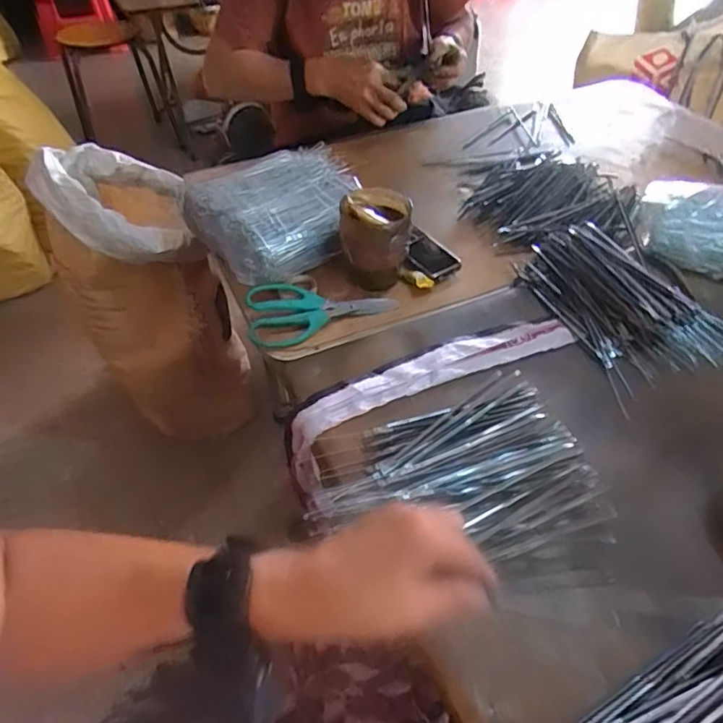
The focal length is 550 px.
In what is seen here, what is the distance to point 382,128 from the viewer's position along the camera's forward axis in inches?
40.99

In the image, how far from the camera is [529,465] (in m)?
0.504

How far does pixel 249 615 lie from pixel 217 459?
1.099 meters

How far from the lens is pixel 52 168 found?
3.126 ft

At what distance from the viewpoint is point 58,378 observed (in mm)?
1470

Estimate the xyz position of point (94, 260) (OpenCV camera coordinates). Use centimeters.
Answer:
(-47.5, -17.9, 96.9)

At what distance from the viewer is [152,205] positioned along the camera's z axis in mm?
1133

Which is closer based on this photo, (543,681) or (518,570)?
(543,681)

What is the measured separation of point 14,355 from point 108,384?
0.330m

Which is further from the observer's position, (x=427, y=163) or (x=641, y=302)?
(x=427, y=163)

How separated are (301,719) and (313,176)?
82.4cm

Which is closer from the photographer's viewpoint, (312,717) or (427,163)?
(312,717)

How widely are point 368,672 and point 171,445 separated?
2.462 feet

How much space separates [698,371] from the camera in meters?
0.600

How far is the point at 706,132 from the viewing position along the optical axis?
1.101 meters

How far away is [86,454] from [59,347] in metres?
0.348

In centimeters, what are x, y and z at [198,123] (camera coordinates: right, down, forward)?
(-67.2, -98.2, 224.8)

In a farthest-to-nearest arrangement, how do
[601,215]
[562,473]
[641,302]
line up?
1. [601,215]
2. [641,302]
3. [562,473]

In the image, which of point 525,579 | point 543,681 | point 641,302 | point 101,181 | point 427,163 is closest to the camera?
point 543,681

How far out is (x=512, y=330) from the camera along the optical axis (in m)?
0.650

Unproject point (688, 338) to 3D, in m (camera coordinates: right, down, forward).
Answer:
(0.368, -0.026, 0.614)

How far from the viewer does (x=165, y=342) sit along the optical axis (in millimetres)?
1128

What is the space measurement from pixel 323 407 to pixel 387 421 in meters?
0.069
